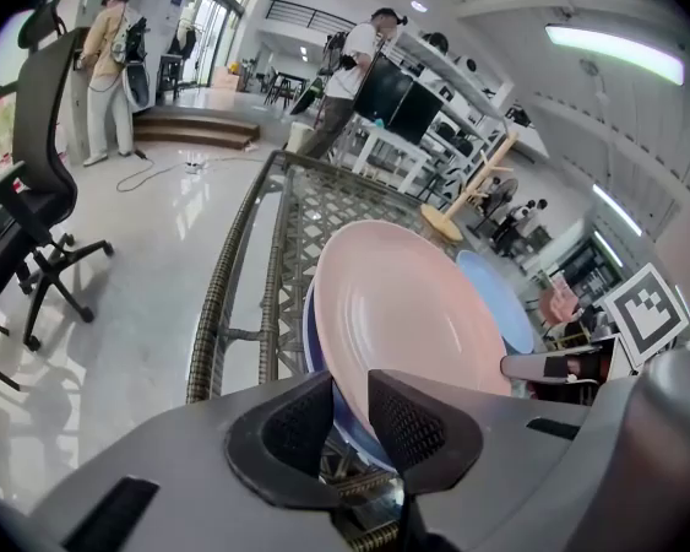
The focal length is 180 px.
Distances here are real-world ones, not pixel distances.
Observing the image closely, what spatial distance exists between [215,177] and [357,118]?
4.667 feet

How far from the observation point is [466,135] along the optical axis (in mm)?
2292

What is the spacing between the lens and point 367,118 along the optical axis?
1.235m

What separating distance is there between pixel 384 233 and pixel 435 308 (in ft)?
0.326

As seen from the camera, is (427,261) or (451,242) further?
(451,242)

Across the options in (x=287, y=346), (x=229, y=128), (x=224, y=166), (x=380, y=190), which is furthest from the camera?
(x=229, y=128)

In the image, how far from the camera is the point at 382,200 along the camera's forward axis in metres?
0.452

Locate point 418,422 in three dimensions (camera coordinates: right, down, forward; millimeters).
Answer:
(32, 64, 64)

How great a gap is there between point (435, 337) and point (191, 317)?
0.911 metres

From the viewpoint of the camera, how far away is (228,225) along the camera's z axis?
103.4cm

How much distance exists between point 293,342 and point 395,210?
16.05 inches

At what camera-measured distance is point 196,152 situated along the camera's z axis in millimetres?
1364

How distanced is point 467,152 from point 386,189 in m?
2.870

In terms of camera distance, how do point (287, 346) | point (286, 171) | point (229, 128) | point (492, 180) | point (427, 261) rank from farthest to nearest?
1. point (492, 180)
2. point (229, 128)
3. point (286, 171)
4. point (427, 261)
5. point (287, 346)

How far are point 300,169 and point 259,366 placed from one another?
384mm

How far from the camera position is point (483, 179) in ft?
1.293

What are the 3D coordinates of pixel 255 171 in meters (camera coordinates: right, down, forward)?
(-0.839, -0.987, 1.518)

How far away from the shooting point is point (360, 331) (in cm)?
13.9

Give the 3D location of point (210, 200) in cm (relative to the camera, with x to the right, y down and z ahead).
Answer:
(-94.4, -53.2, 108.8)

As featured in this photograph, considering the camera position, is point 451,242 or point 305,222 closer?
point 305,222

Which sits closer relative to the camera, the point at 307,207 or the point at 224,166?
the point at 307,207

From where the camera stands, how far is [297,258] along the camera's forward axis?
22.0 cm

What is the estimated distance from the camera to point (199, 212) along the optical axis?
3.248 feet
